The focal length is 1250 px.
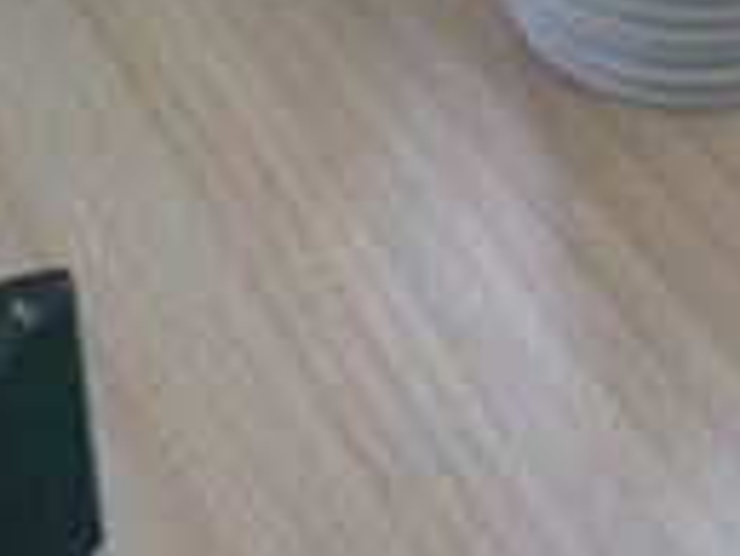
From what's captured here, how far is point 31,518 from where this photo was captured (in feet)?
0.278

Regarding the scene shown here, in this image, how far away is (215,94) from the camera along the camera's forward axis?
0.770 feet

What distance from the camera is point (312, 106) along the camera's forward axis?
0.228 meters

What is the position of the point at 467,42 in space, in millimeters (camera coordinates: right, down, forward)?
(19, -44, 231)

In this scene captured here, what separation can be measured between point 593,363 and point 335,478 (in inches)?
1.65

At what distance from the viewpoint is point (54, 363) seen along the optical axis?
0.087 metres

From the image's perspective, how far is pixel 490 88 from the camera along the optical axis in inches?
8.80

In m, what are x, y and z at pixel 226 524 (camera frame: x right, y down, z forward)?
(-0.020, 0.035, 0.184)

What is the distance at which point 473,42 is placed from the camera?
0.759ft

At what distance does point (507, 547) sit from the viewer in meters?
0.174

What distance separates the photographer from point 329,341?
19.9cm

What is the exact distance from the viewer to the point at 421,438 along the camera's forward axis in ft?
0.611

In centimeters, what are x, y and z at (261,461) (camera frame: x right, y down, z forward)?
(-1.5, 2.7, 18.9)
